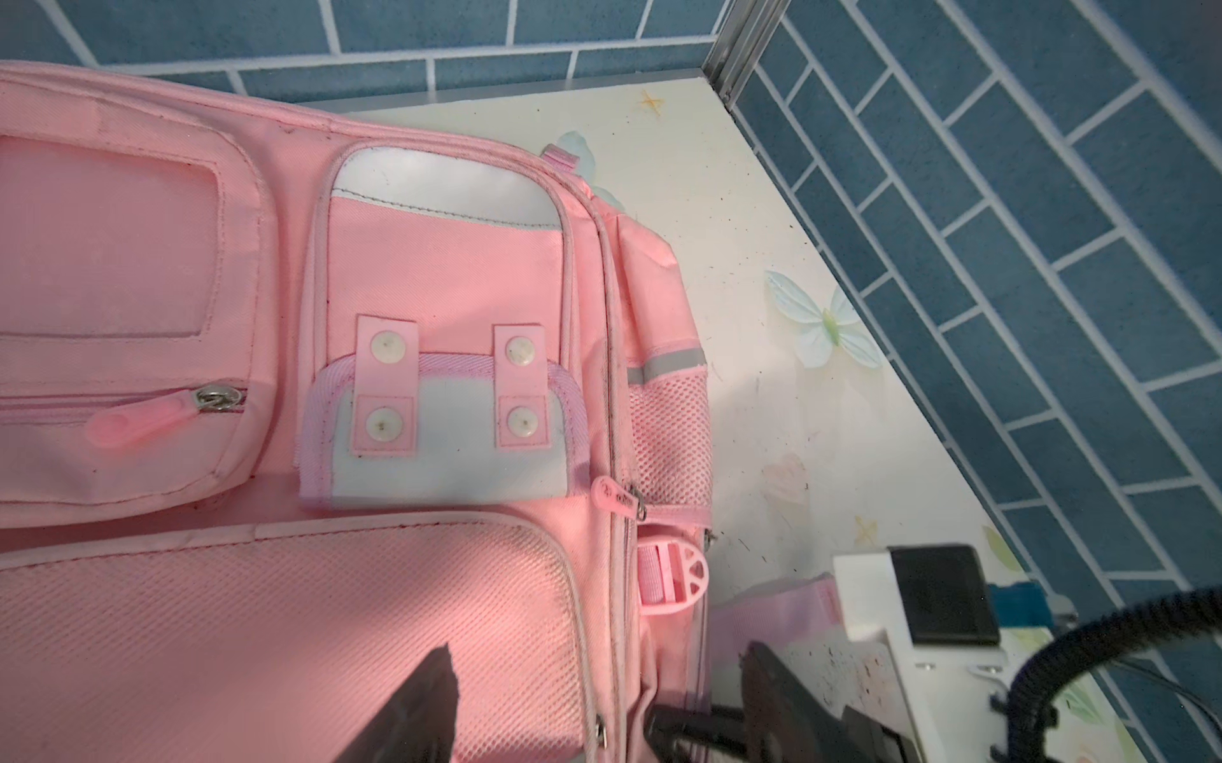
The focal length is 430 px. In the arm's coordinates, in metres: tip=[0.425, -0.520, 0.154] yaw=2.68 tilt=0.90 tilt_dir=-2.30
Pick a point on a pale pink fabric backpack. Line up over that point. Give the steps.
Pale pink fabric backpack: at (354, 401)
Where the gripper would land: (535, 627)
Offset right in the image ≈ -0.076 m
Offset up in the image ≈ 0.077 m
Image right, in the arm's axes = (cos(yaw), sin(yaw)) = (cos(2.68), sin(2.68)) = (-0.895, 0.445)
Image up, in the arm's axes = (-sin(yaw), cos(yaw)) = (-0.445, -0.895)
Move = offset right × image right + offset up × image up = -0.076 × (-0.895, 0.445) + 0.077 × (-0.445, -0.895) = (0.034, -0.103) m
New position = tip + move = (0.425, -0.520) + (0.034, -0.103) = (0.459, -0.623) m
Distance to move = √(0.034² + (-0.103)²) = 0.108 m
Lined up already (within 0.02 m)? 0.108 ≥ 0.02, so no
